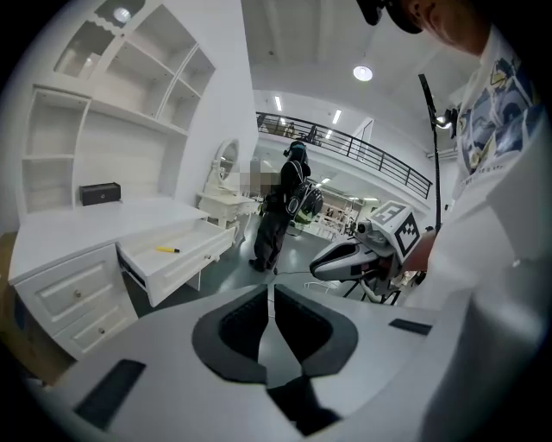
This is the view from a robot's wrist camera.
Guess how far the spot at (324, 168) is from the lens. Estimated at 4.23 m.
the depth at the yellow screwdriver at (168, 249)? Roughly 0.51 m.
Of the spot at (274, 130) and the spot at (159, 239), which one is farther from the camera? It's the spot at (274, 130).
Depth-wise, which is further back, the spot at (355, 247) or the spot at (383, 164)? The spot at (383, 164).
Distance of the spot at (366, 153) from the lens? Around 3.63 m.
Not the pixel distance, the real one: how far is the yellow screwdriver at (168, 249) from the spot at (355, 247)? Best guess: 0.73 m.
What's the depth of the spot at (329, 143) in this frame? 3.86 m.
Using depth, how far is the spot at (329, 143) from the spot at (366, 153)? They're about 1.38 m apart.
